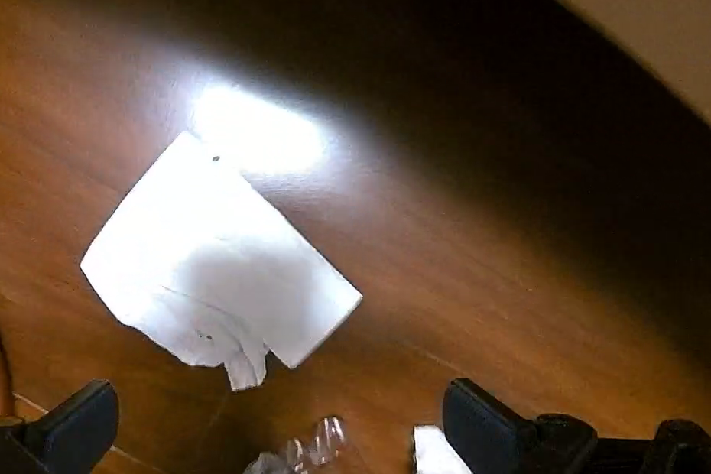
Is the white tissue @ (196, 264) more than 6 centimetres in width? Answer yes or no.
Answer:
Yes.
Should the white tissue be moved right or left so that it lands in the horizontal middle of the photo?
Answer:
Right.
